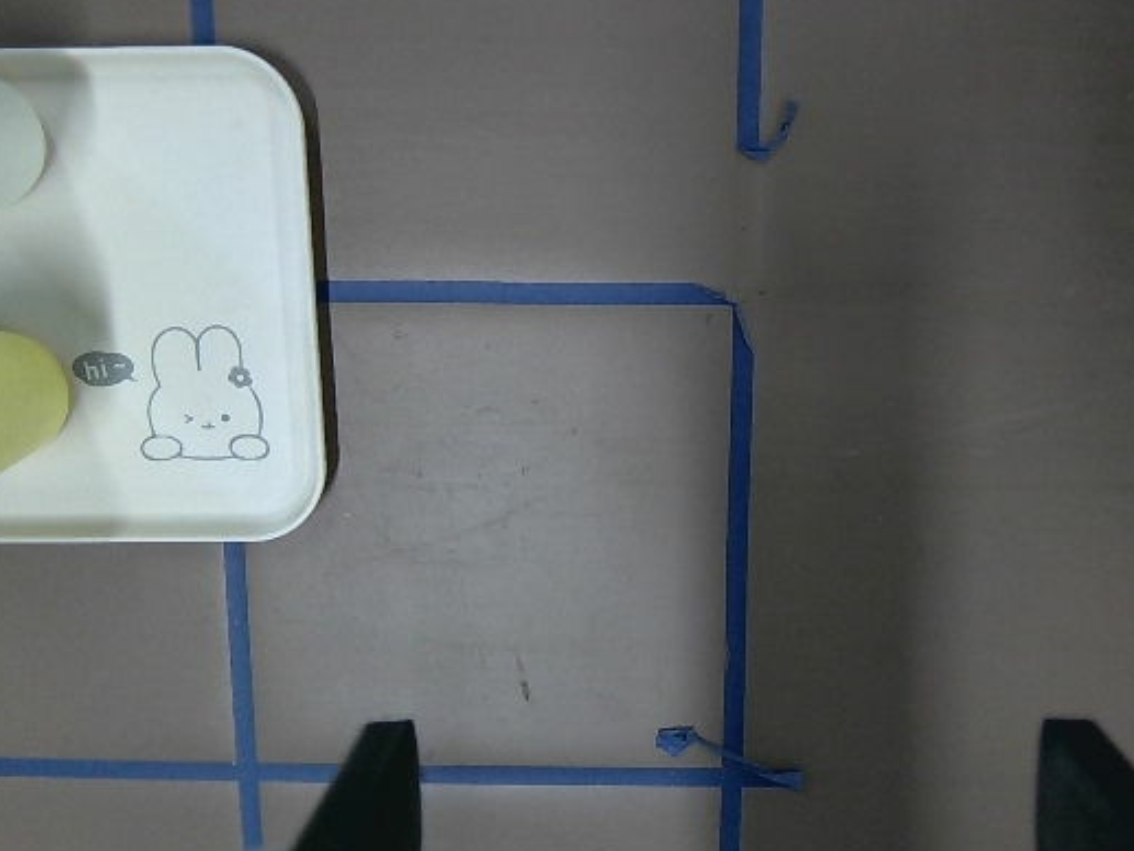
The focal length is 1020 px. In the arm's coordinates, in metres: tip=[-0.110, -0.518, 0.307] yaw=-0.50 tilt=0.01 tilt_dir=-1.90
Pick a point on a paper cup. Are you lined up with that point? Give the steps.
Paper cup: at (7, 380)
Spot straight below the gripper: (690, 419)
Error right in the picture ≈ -0.283 m
Error up in the picture ≈ 0.031 m
Picture right, in the arm's axes = (cos(yaw), sin(yaw)) = (cos(-0.50), sin(-0.50)) = (0.878, -0.479)
Picture up, in the arm's axes = (-sin(yaw), cos(yaw)) = (0.479, 0.878)
Move = error right × picture right + error up × picture up = -0.283 × (0.878, -0.479) + 0.031 × (0.479, 0.878) = (-0.234, 0.163) m
New position = tip + move = (-0.110, -0.518) + (-0.234, 0.163) = (-0.344, -0.355) m
Length of the move = √((-0.234)² + 0.163²) = 0.285 m
Lined up (within 0.02 m)? 0.285 ≥ 0.02, so no
